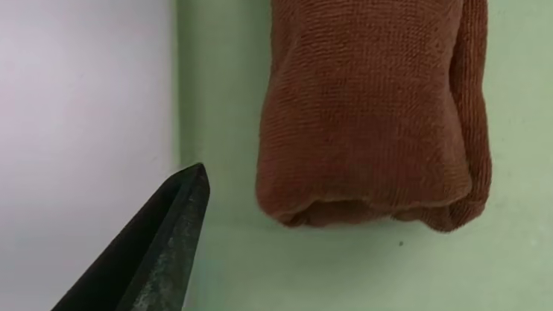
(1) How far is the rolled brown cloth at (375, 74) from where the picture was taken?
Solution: The range from the camera to the rolled brown cloth at (375, 74) is 130mm.
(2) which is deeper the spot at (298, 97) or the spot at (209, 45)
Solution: Of the spot at (298, 97) and the spot at (209, 45), the one farther from the camera is the spot at (209, 45).
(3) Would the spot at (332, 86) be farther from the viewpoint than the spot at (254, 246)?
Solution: No.
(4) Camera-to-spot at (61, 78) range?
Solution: The range from the camera to the spot at (61, 78) is 222mm.
